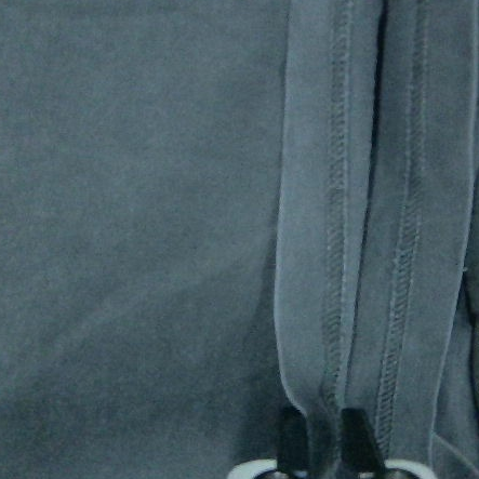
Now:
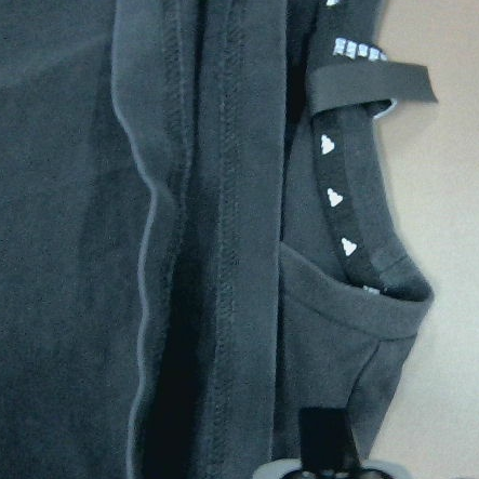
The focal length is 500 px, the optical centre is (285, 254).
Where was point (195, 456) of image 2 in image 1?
out of view
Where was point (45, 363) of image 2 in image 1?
out of view
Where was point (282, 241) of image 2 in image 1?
[436, 431]
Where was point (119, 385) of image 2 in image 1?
out of view
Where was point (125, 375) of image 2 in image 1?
out of view
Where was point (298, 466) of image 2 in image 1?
on the gripper
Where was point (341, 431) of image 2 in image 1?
on the gripper
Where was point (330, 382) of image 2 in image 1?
out of view
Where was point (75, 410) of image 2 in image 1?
out of view
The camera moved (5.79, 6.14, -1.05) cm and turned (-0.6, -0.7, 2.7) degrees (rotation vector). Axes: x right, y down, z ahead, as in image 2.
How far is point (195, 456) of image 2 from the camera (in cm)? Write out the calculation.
In image 1: out of view, so can't triangulate
Depth by eye ≈ 16.9 cm
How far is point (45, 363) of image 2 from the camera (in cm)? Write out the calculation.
In image 1: out of view, so can't triangulate
Depth by eye ≈ 16.8 cm
